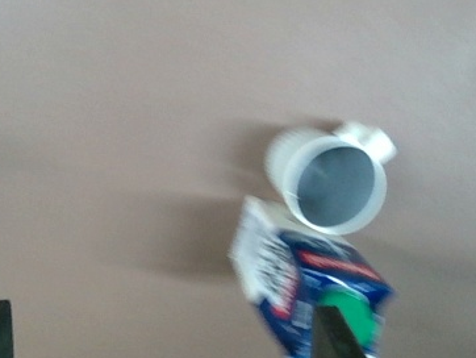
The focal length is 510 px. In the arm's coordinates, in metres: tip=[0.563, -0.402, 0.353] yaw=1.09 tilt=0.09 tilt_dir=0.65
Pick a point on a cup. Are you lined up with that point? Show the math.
Cup: at (329, 177)
Where the gripper would land: (157, 158)
Gap right in the image ≈ 0.173 m
Gap up in the image ≈ -0.021 m
Image right, in the arm's axes = (cos(yaw), sin(yaw)) = (cos(1.09), sin(1.09)) = (0.462, 0.887)
Image up, in the arm's axes = (-sin(yaw), cos(yaw)) = (-0.887, 0.462)
Move = gap right · image right + gap up · image up = 0.173 · (0.462, 0.887) + (-0.021) · (-0.887, 0.462) = (0.099, 0.144) m
Goal = tip + move = (0.563, -0.402) + (0.099, 0.144) = (0.662, -0.258) m
Length of the move = √(0.099² + 0.144²) = 0.175 m
Lined up (within 0.02 m)? 0.175 ≥ 0.02, so no
